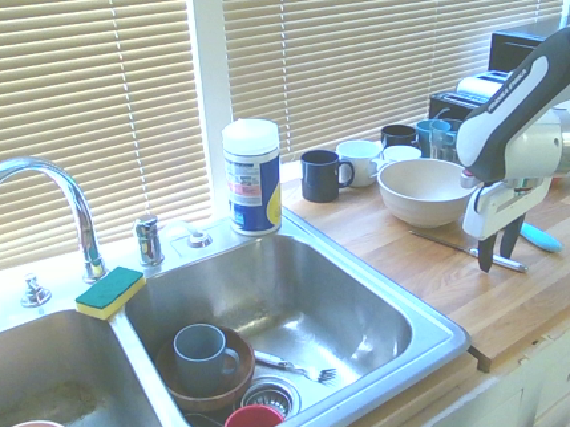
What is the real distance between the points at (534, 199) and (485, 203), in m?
0.15
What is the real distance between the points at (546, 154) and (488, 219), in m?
0.16
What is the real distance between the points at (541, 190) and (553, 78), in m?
0.39
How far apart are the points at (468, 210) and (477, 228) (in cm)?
3.1
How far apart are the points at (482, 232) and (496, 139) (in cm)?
20.9
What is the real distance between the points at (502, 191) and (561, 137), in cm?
15.2
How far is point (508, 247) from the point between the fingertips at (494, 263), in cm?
3.9
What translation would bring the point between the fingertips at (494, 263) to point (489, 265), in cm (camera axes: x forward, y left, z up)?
-3.8, 2.5, 0.3
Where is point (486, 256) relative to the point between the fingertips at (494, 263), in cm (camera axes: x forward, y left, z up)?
-5.0, 3.5, 2.1
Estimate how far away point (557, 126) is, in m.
0.67
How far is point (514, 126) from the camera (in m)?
0.61
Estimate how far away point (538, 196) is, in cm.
88.2
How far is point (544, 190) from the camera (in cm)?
88.6
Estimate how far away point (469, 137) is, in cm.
68.7
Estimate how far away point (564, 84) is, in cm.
54.4
